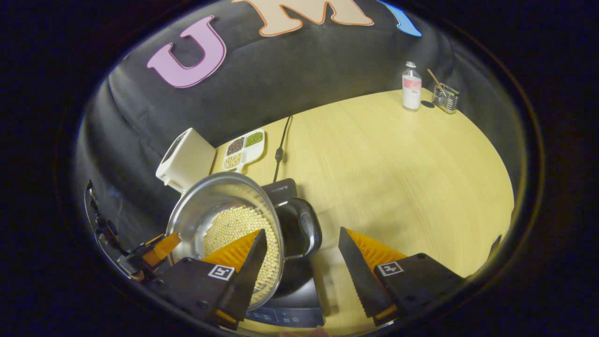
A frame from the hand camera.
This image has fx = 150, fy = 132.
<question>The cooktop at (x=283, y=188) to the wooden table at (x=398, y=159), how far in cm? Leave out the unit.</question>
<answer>25.6</answer>
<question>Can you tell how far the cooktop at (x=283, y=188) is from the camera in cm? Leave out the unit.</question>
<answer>26.5</answer>
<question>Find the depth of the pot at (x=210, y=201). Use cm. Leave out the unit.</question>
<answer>25.1</answer>
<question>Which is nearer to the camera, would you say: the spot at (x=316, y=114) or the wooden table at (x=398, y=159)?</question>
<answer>wooden table at (x=398, y=159)</answer>
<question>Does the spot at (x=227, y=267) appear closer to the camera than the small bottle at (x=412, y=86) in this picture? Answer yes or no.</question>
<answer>Yes.</answer>
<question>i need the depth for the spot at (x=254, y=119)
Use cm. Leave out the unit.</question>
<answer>49.5</answer>
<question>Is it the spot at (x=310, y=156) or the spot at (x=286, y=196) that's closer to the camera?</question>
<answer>spot at (x=286, y=196)</answer>
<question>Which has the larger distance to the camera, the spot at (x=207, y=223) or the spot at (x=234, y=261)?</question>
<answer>spot at (x=207, y=223)</answer>
